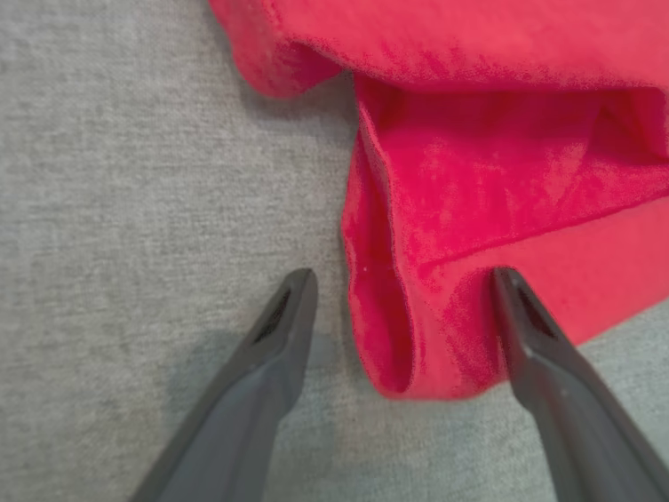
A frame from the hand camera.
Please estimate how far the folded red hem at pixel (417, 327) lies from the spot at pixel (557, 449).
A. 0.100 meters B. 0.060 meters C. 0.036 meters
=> C
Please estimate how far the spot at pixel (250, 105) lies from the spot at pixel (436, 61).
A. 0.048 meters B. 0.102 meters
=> A
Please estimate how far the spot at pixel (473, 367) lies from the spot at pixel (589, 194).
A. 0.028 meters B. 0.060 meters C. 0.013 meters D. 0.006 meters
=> B
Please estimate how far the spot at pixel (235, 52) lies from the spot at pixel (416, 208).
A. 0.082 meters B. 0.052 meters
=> B
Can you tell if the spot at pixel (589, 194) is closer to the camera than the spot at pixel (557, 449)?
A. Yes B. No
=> B
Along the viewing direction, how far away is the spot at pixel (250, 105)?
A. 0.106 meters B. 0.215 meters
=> A
